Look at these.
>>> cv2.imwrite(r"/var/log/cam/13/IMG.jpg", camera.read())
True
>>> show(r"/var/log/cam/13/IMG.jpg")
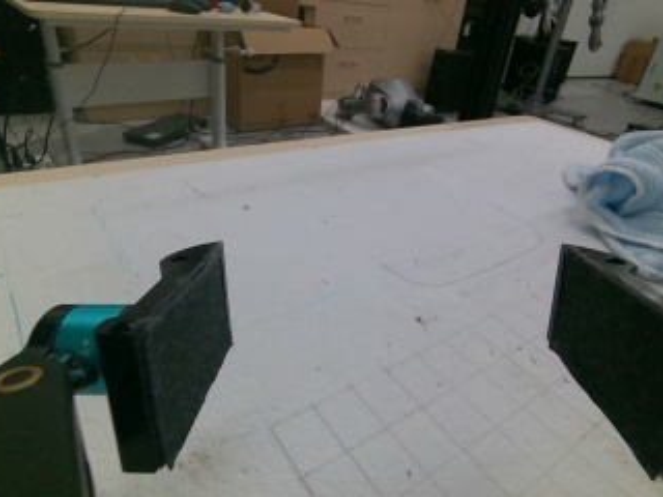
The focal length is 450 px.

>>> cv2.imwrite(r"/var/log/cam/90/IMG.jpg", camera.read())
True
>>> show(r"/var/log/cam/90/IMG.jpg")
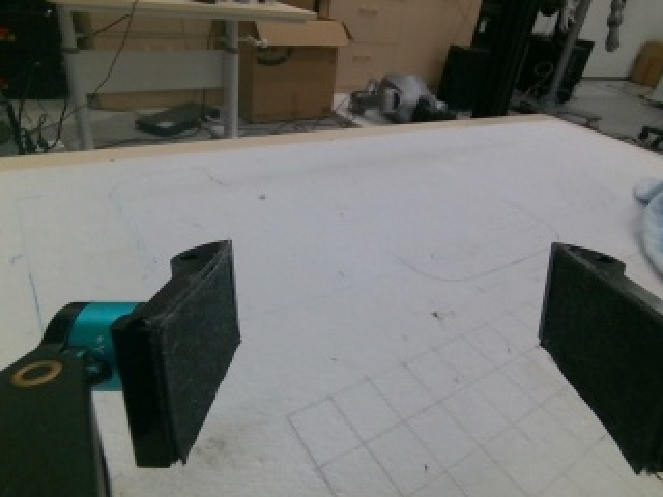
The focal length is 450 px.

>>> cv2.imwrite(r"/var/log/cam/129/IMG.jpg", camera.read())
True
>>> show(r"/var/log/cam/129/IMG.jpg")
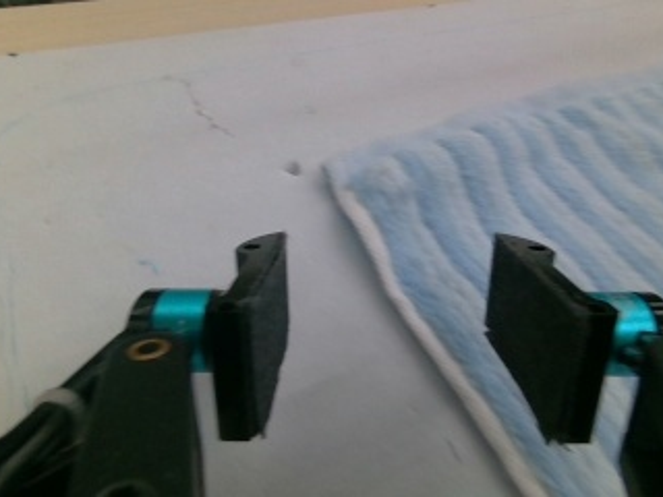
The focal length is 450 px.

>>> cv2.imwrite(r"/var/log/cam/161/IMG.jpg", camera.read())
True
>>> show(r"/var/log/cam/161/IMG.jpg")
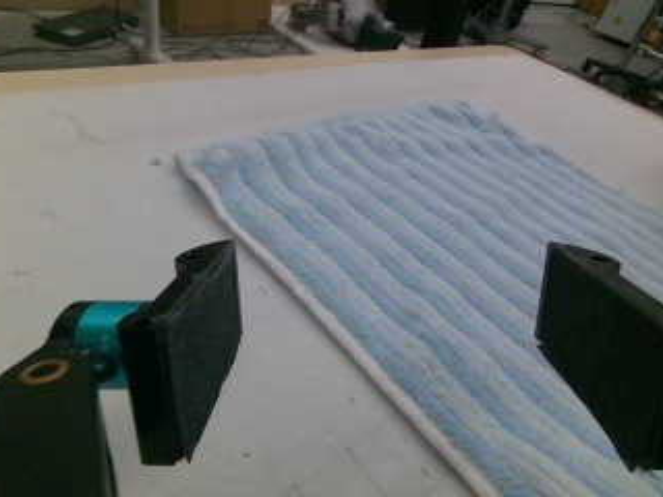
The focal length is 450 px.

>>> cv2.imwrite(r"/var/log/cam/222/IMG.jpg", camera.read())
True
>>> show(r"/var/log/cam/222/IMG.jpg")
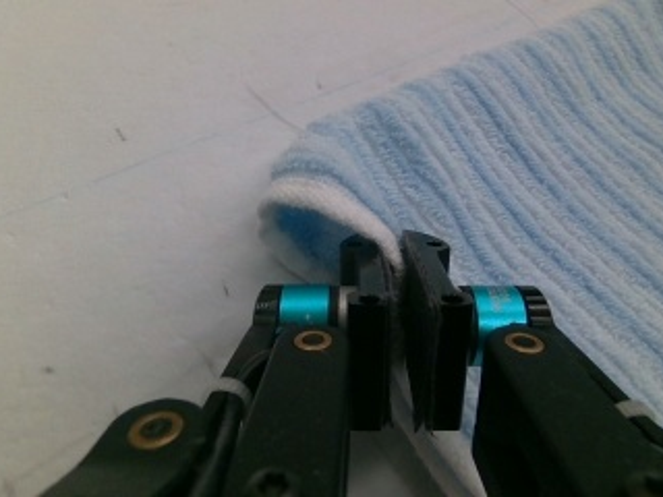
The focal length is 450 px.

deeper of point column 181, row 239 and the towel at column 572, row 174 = The towel at column 572, row 174
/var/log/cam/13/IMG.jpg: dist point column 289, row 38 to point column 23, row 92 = 1.23 metres
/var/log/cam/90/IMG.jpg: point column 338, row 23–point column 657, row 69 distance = 3.28 metres
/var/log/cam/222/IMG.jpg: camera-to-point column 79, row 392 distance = 0.09 metres
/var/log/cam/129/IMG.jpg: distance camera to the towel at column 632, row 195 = 0.17 metres
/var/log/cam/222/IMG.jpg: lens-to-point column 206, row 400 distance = 0.06 metres
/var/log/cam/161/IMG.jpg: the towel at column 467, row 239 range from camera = 0.24 metres
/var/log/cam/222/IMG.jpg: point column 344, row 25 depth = 0.18 metres
